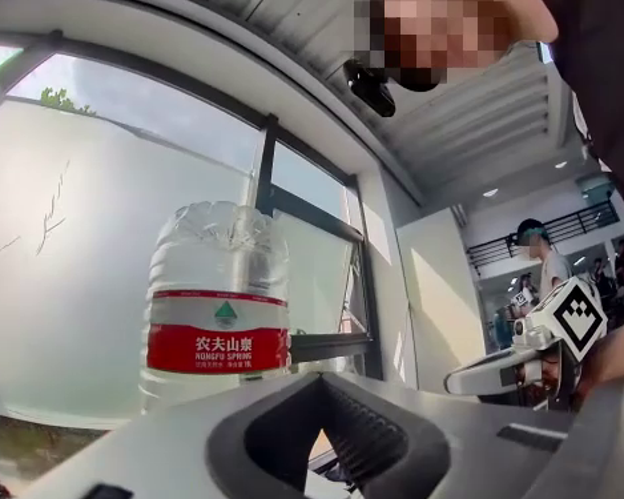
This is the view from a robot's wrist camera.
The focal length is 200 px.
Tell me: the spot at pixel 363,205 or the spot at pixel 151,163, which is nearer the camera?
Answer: The spot at pixel 151,163 is nearer.
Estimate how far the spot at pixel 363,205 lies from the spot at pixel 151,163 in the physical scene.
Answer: Around 1.53 meters.
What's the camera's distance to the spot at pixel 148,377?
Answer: Its depth is about 0.18 meters.
